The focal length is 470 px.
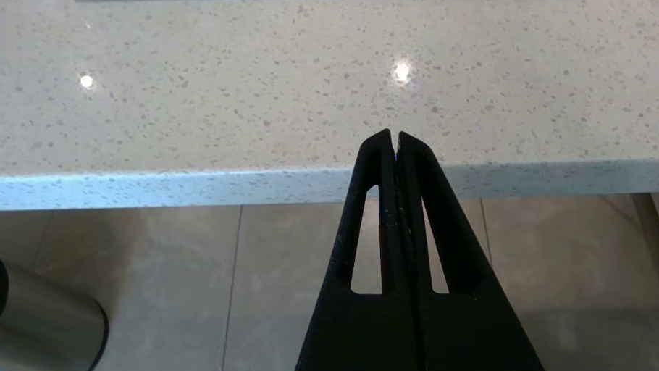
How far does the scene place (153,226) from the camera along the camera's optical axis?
1222 millimetres

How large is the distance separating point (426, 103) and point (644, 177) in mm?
129

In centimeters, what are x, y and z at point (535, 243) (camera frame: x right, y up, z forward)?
(48.7, -13.8, 109.0)

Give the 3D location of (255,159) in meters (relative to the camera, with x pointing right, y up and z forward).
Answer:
(-0.040, 0.015, 0.267)

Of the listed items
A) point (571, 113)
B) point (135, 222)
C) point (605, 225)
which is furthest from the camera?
point (135, 222)

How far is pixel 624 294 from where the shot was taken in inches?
40.08

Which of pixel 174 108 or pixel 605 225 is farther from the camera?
pixel 605 225

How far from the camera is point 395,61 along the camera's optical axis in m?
0.293

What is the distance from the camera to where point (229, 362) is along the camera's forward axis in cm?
104.7

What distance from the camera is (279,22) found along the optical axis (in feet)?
1.045

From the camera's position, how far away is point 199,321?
109.6 cm

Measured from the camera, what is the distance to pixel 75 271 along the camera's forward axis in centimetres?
117.8

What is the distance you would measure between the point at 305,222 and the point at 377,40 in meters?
0.908

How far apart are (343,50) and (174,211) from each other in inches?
40.72

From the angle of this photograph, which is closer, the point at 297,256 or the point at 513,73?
the point at 513,73

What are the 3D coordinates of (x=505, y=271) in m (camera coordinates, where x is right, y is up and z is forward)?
(0.406, -0.198, 1.071)

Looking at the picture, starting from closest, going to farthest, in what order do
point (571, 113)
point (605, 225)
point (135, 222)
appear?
point (571, 113)
point (605, 225)
point (135, 222)

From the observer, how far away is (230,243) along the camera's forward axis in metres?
1.180

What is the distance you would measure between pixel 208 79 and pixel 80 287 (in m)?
1.047

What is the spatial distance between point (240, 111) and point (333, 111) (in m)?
0.056

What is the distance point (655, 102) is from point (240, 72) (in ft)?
0.816

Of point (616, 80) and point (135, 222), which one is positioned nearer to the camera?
point (616, 80)

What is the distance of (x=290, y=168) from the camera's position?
0.262m
